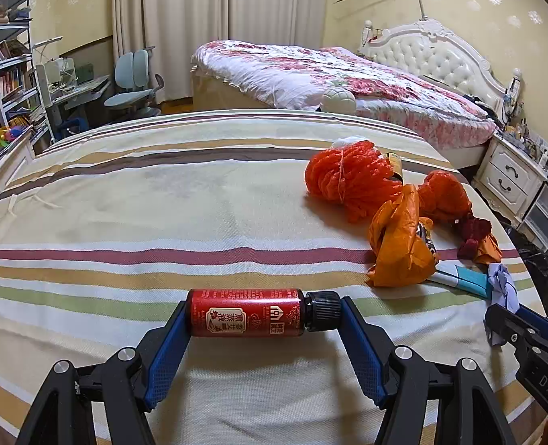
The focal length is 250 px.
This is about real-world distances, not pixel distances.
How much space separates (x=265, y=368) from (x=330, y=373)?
0.108 ft

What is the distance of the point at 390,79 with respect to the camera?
0.98 metres

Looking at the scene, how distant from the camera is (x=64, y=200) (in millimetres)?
196

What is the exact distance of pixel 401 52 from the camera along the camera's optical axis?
186.2 cm

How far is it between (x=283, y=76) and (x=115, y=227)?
0.71 m

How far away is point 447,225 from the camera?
0.645ft

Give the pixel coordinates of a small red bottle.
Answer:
[245, 312]

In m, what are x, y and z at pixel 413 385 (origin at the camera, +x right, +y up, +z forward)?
(0.043, -0.047, 0.053)

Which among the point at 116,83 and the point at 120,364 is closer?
the point at 120,364

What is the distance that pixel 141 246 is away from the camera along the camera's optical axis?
0.16 m

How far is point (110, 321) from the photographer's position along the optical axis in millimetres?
113

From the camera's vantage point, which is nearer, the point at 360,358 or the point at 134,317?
the point at 360,358

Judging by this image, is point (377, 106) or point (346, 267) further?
point (377, 106)

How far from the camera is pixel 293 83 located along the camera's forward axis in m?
0.63

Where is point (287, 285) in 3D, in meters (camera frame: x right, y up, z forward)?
(0.008, -0.037, 0.143)

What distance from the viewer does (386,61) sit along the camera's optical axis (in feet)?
6.83

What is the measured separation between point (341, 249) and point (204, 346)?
0.11m

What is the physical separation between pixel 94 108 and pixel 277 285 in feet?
9.04
